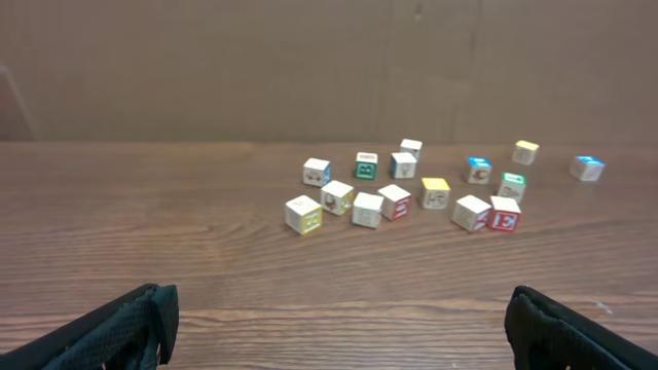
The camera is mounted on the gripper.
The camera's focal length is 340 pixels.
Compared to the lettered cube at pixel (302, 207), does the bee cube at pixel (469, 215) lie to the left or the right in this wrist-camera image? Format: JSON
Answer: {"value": "right"}
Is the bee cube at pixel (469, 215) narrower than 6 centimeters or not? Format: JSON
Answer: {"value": true}
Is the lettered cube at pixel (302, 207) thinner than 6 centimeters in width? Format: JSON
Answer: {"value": true}
